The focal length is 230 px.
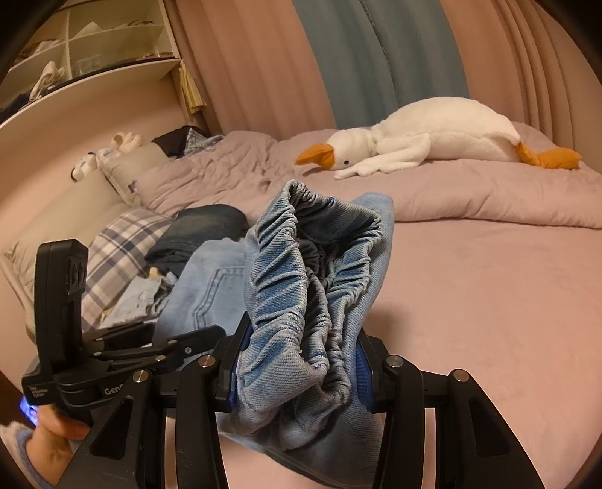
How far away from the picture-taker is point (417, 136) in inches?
19.07

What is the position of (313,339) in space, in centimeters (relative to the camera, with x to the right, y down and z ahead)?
(0.5, 3.2, 8.6)

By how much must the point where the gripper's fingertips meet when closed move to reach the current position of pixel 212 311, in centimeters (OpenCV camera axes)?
(-7.7, 1.1, 6.1)

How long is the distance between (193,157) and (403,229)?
0.906 m

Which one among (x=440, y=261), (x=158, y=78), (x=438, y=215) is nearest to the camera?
(x=440, y=261)

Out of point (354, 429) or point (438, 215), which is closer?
point (354, 429)

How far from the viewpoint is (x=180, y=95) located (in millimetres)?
1183

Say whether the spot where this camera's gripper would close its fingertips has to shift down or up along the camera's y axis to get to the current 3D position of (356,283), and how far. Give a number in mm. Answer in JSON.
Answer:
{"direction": "up", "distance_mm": 24}

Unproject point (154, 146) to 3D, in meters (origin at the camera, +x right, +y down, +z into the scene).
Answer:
(-0.747, -0.562, 0.938)

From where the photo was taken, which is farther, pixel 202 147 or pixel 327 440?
pixel 202 147

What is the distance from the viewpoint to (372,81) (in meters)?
0.881

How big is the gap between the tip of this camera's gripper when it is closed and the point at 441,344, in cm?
19.2

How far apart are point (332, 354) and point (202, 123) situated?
5.311 feet

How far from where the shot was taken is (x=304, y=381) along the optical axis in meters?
0.069

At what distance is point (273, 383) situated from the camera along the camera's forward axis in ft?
0.224

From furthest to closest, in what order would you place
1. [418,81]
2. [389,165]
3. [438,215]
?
[418,81], [389,165], [438,215]

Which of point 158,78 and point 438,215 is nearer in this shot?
point 438,215

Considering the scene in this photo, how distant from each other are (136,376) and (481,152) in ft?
2.261

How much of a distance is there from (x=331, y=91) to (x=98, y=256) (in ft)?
4.017

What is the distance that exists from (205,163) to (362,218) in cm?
96.1

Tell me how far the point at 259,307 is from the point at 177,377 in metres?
0.043

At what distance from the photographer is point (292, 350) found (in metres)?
0.072

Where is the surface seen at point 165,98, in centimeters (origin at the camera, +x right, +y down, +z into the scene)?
(-91.4, -107.3, 113.0)

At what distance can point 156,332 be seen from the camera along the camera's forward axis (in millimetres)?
177

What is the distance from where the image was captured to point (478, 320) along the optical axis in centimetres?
21.7

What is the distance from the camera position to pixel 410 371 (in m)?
0.068

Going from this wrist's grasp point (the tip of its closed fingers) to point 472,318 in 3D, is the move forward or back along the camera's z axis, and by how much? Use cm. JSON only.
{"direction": "forward", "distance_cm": 9.4}
